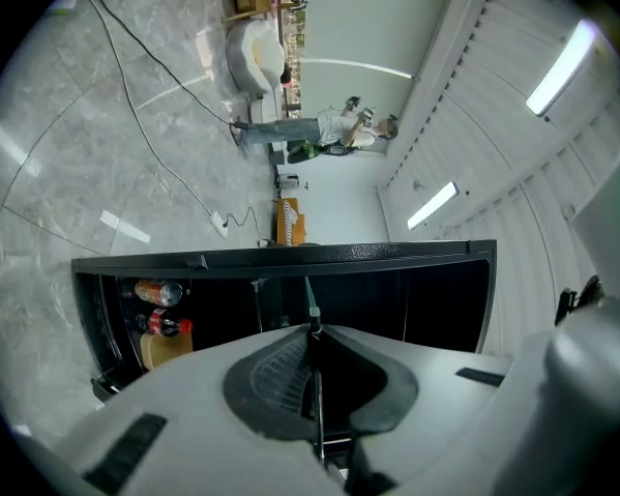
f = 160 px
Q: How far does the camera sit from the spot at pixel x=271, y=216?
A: 10 ft
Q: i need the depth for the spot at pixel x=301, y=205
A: 12 ft
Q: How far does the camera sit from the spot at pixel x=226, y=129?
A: 4 ft
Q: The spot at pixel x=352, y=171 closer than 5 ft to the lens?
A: No
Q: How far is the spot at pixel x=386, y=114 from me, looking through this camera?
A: 7 ft
